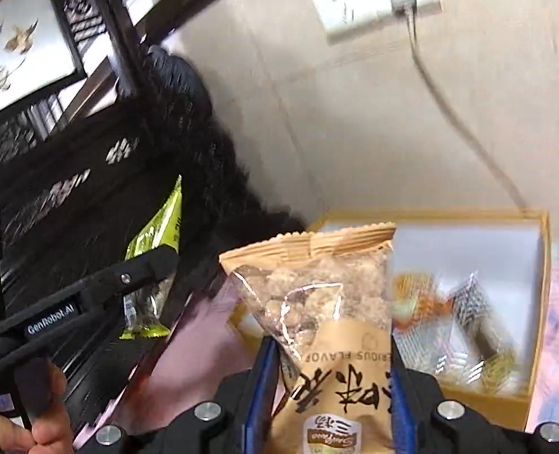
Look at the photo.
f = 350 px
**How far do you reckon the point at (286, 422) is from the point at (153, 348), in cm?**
Roughly 51.4 centimetres.

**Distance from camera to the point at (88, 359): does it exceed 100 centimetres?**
No.

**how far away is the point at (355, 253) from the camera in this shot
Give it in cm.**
Roughly 12.6 centimetres.

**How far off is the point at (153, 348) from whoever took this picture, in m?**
Roughly 0.534 metres.

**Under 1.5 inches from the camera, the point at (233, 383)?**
No.

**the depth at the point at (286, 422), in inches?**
Roughly 3.6 inches.

